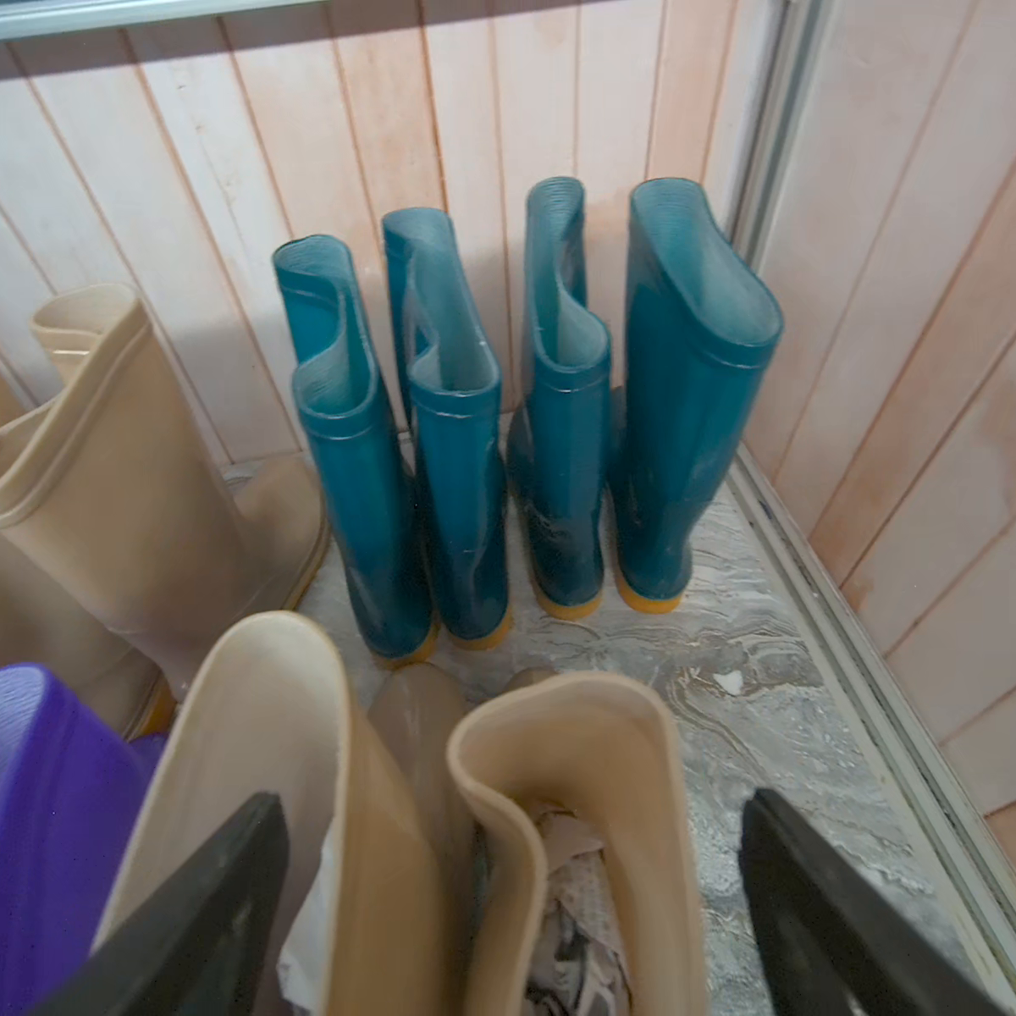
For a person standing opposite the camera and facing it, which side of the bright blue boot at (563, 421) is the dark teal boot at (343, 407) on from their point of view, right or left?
right

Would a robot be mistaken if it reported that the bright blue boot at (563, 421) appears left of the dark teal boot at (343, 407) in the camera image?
yes

